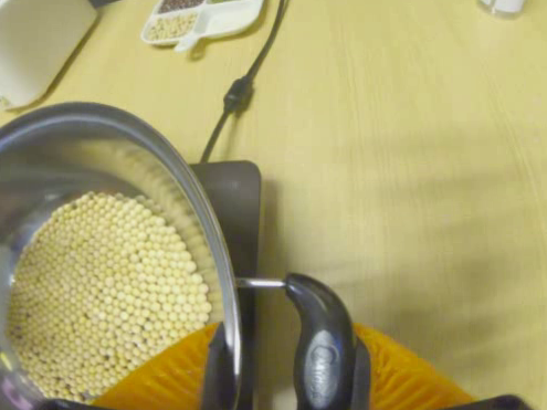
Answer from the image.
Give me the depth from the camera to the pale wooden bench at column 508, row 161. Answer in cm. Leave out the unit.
24.5
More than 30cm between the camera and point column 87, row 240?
No
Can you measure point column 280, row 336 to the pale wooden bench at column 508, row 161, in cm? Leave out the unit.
23.5
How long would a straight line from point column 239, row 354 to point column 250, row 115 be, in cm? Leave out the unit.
24.4
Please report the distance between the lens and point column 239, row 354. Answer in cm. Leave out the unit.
12.2
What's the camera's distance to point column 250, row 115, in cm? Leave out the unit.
31.1
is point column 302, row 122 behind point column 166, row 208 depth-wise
Yes
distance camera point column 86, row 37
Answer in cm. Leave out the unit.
43.6
